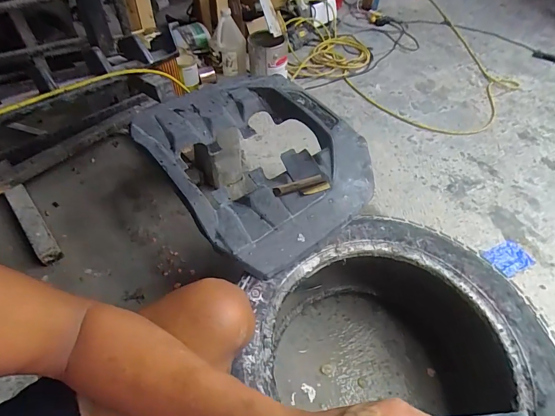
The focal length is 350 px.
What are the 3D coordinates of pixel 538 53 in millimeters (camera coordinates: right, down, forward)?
(1313, -775, 1756)

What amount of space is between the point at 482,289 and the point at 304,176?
42.1cm

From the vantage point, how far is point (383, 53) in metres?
1.848

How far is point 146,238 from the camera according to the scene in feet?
3.250

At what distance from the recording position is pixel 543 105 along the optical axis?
4.981 ft

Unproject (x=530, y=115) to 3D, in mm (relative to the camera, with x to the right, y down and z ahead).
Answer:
(1060, -386, 1461)

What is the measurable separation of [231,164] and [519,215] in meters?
0.914

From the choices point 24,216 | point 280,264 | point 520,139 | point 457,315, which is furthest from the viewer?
point 520,139

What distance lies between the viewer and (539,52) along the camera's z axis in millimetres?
1765

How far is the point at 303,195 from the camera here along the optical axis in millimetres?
741

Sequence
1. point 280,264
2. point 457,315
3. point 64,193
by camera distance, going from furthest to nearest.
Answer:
1. point 64,193
2. point 457,315
3. point 280,264

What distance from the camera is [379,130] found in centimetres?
136.6

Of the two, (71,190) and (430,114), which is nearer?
(71,190)

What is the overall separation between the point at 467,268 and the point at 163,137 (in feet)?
2.369

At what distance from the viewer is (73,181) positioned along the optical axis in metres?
1.124

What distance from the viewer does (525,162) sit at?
4.136ft

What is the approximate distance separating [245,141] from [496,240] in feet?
2.892

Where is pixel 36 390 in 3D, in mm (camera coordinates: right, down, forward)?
(-290, 219, 414)

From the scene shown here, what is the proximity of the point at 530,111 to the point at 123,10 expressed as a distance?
1.727 m

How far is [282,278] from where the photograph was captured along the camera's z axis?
67.7 centimetres

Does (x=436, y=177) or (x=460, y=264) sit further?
(x=436, y=177)

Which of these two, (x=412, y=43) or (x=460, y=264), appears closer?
(x=460, y=264)

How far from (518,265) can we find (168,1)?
230.9cm
